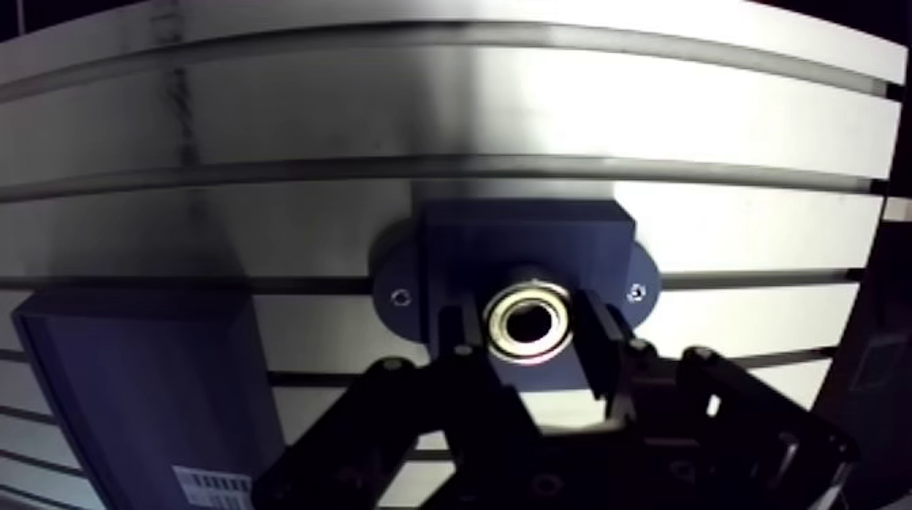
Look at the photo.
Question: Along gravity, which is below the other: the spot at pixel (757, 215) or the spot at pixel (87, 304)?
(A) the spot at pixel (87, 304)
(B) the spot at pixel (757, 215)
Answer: B

